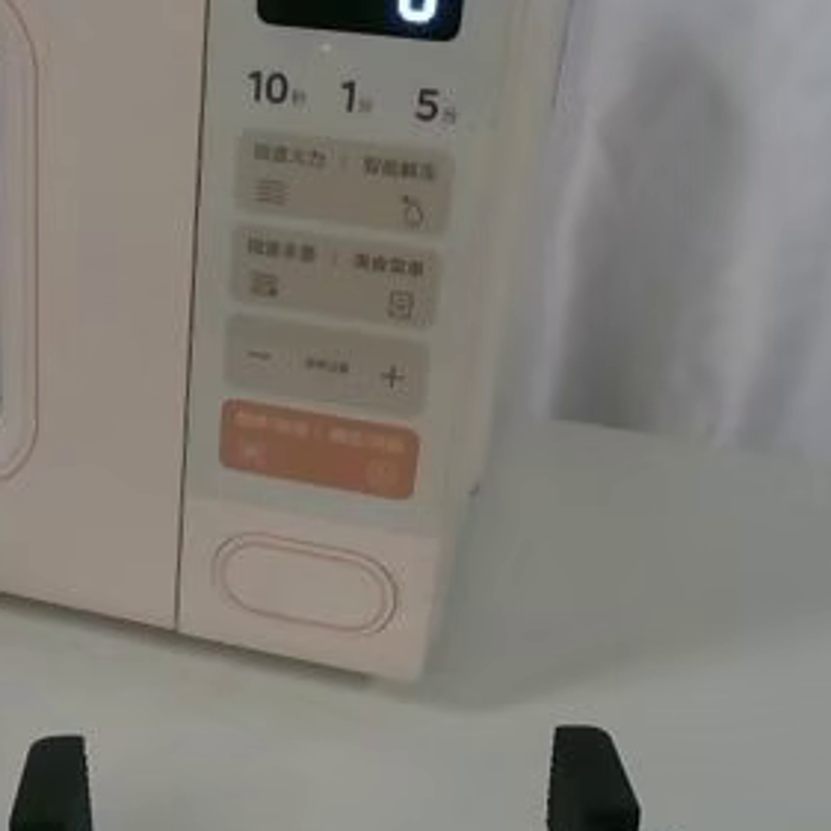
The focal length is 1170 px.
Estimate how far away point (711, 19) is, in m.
0.58
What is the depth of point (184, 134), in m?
0.32
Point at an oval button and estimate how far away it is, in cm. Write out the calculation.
Pixel: (309, 578)
Edges: (214, 566), (394, 601)
Size in the image = sqrt((394 - 214)^2 + (601 - 566)^2) = 183 px
Physical size: about 5.6 cm
Depth = focal length * physical size / size in the image = 1170 * 5.6 / 183 = 35.8 cm
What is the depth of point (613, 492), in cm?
52.4
